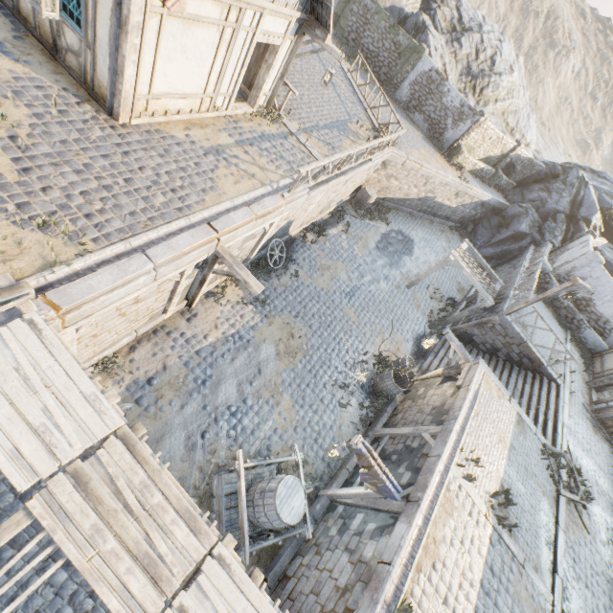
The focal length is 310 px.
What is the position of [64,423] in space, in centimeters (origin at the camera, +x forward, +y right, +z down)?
(400, -315, 153)

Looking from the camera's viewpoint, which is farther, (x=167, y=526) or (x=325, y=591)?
(x=325, y=591)

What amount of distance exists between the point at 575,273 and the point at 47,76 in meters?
24.4

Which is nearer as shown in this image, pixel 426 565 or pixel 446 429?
pixel 426 565

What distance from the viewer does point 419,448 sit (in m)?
8.79

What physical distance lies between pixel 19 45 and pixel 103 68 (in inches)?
84.2

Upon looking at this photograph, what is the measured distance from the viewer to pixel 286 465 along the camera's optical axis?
8.91 meters

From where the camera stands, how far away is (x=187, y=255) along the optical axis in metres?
6.57

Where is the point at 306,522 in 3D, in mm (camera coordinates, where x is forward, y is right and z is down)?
(6957, -11, 4903)

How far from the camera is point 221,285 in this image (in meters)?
10.4

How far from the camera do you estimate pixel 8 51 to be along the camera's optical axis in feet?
21.7

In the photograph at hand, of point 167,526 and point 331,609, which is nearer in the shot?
point 167,526

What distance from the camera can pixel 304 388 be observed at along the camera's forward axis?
10453 mm

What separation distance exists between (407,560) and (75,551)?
5.59 meters

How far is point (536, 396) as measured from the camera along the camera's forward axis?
43.7 ft

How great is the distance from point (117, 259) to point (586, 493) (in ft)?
52.2

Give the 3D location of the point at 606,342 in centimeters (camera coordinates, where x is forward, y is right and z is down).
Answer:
(1764, 1728, 207)

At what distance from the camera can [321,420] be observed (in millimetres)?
10227

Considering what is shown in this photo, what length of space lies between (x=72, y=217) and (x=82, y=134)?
7.75ft

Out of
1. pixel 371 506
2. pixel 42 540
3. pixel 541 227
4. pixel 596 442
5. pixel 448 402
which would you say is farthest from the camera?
pixel 541 227

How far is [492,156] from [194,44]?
25346mm

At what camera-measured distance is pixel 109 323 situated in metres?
6.54

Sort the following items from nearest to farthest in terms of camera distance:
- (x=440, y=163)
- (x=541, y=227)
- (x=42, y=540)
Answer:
(x=42, y=540) < (x=440, y=163) < (x=541, y=227)
